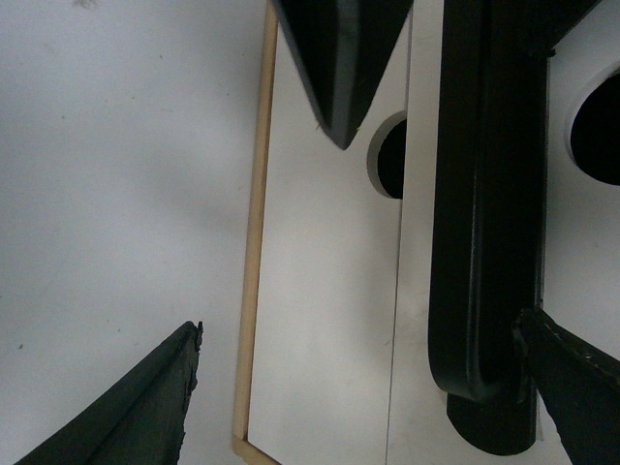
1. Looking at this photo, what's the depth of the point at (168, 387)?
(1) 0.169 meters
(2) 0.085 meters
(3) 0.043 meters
2
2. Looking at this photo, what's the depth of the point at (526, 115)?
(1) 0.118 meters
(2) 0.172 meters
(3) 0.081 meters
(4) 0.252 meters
1
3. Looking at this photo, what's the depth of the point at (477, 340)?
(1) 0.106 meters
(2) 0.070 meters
1
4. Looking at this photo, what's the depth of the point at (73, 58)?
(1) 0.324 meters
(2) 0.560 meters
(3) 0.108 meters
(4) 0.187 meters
4
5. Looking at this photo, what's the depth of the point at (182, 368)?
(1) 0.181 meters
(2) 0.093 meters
2
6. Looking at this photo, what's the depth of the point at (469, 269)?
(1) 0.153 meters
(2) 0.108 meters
2
